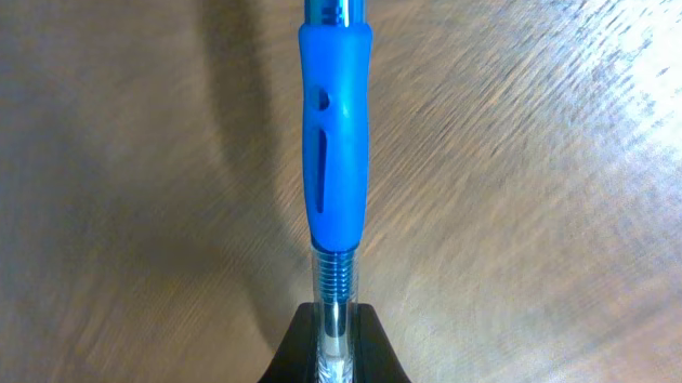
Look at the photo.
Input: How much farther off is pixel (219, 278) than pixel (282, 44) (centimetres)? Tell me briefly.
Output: I'd say 4.3 cm.
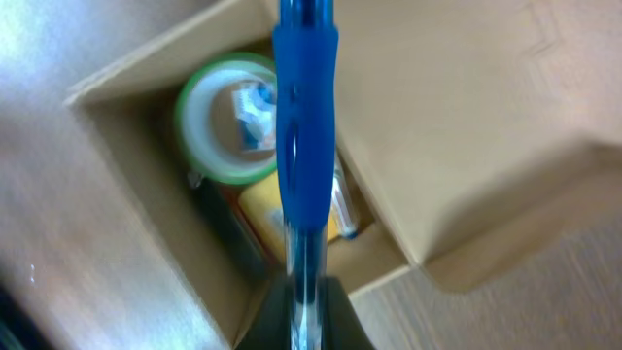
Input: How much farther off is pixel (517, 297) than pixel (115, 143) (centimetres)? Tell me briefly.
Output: I'd say 10.4 cm.
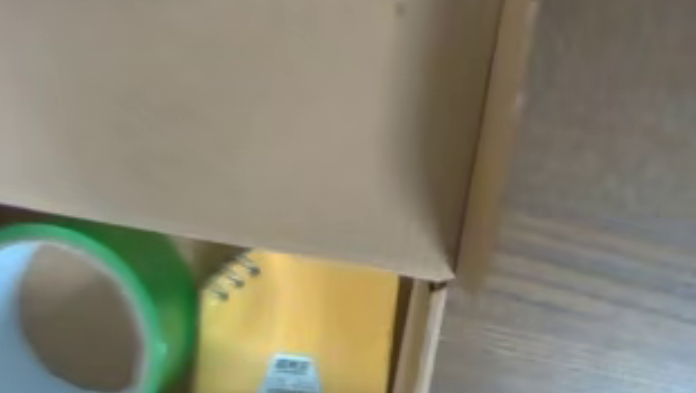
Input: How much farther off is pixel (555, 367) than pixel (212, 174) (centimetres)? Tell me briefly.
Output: I'd say 10.1 cm.
